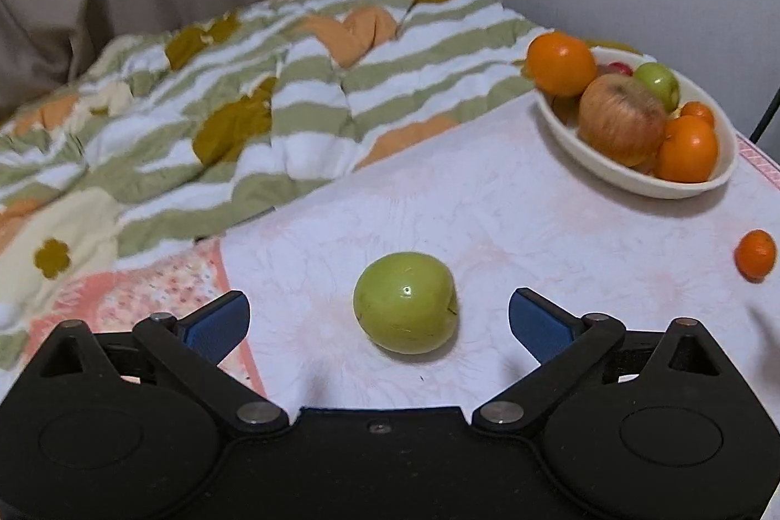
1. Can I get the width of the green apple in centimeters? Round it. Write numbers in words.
five centimetres
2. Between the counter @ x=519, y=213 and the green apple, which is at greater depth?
the counter
